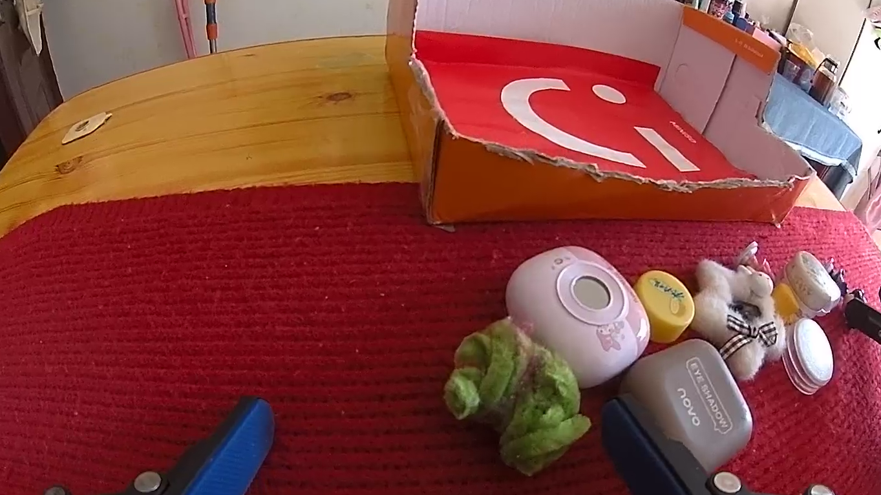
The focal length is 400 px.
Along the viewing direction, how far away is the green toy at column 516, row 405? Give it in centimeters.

10.3 centimeters

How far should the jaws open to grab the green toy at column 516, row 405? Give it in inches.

1.1 inches

